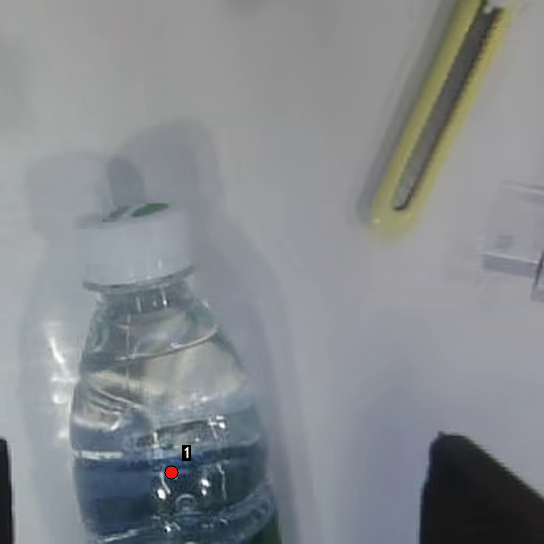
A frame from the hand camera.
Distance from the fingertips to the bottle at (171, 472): 108 mm.
